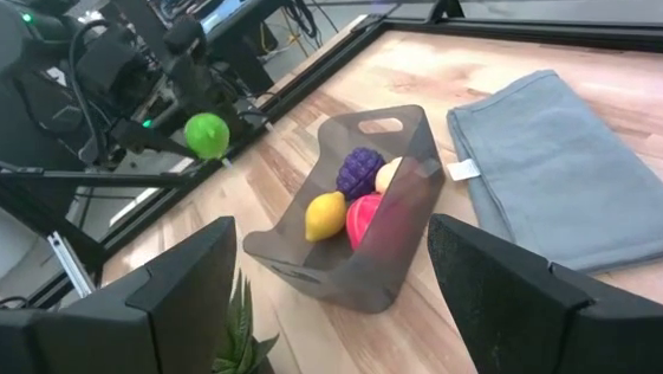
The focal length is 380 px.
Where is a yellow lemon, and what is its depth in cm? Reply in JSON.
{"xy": [325, 212], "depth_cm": 40.9}
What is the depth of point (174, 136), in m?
0.431
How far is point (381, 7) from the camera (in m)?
3.471
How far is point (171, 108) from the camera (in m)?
0.423
